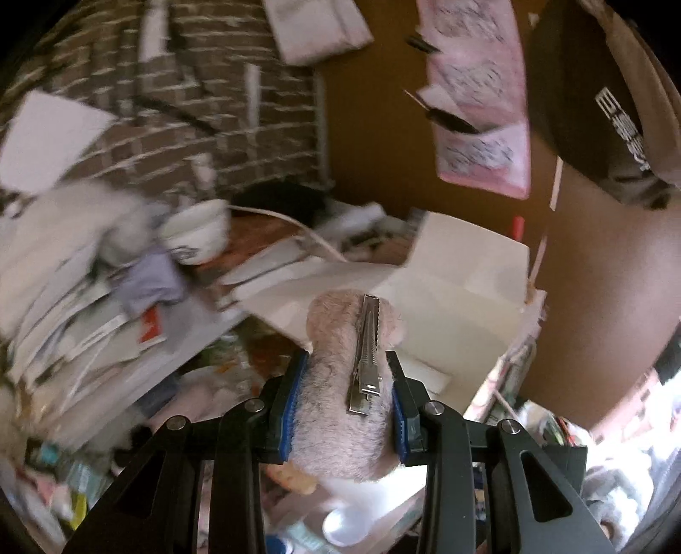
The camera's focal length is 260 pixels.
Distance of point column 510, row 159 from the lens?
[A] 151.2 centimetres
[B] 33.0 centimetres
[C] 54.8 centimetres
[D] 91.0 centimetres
B
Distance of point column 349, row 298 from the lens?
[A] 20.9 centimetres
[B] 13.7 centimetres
B
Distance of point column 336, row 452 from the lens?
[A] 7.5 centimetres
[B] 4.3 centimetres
A
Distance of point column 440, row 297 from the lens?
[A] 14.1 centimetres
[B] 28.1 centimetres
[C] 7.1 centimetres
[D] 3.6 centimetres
B
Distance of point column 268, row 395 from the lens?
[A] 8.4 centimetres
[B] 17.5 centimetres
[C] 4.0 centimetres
A
